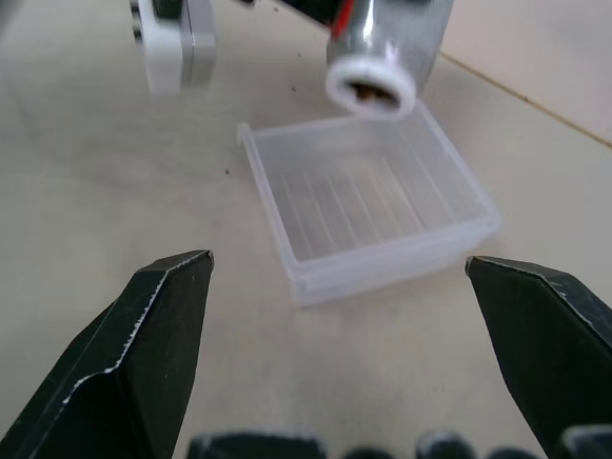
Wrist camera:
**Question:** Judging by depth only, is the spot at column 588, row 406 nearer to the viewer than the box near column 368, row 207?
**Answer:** Yes.

